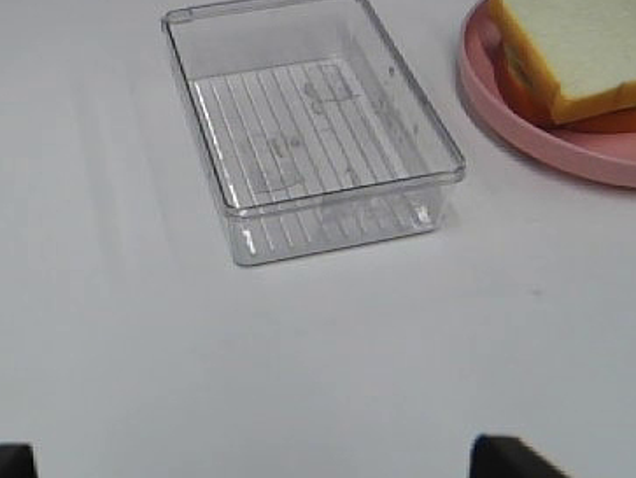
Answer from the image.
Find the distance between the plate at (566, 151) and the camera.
~522 mm
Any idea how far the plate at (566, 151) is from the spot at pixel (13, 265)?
~324 mm
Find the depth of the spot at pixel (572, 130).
~561 mm
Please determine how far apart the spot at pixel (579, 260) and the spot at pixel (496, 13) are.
~185 mm
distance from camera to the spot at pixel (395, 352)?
~443 mm
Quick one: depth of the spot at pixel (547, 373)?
~440 mm
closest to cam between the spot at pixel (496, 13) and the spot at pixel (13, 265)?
the spot at pixel (13, 265)
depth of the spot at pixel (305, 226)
~469 mm
